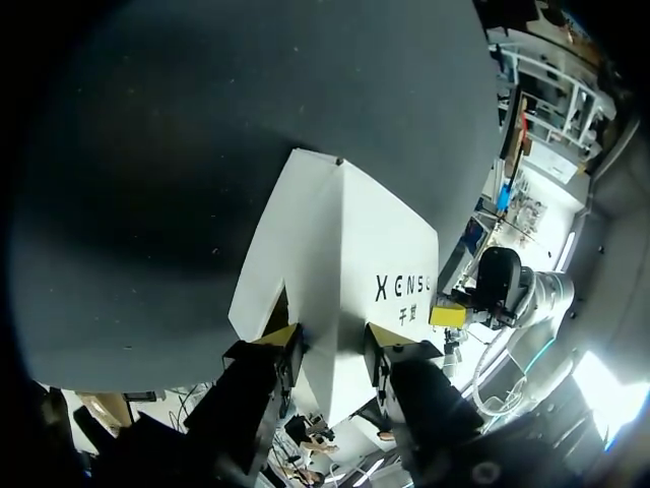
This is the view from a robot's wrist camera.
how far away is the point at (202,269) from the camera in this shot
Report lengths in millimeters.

about 119mm

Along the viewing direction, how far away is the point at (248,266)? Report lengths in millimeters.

about 136mm

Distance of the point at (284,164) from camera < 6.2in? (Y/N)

Y

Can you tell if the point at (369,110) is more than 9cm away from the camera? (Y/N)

Y

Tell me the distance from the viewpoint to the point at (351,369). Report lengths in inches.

about 4.3in

